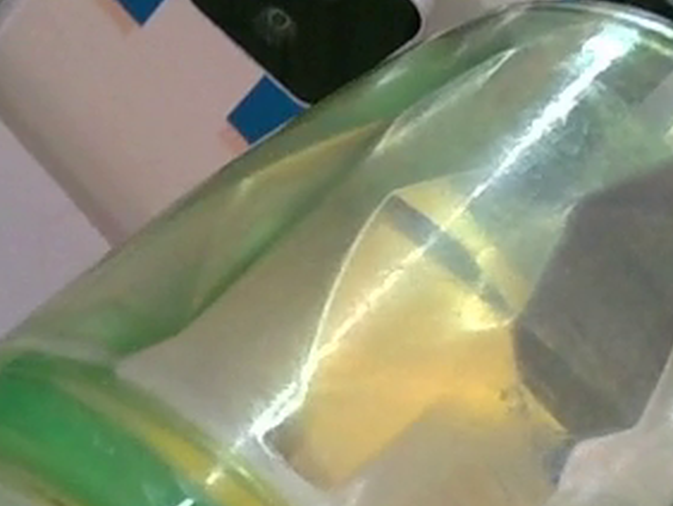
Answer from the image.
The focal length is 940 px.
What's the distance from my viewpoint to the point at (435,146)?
87 mm
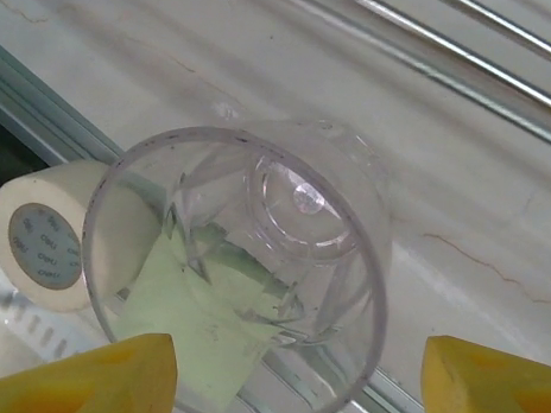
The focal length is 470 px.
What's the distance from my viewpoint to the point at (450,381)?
79 mm
